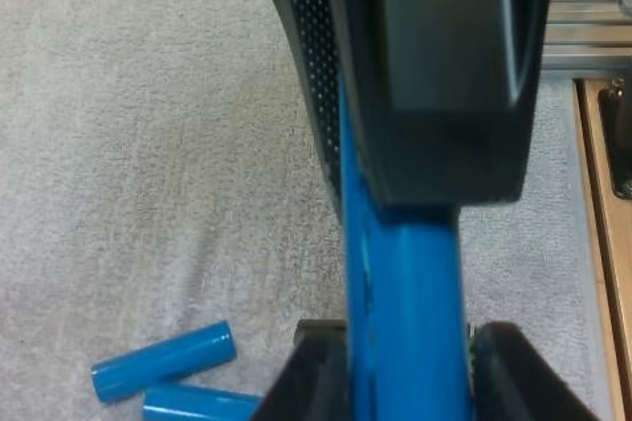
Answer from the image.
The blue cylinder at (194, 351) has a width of 1.8 cm.
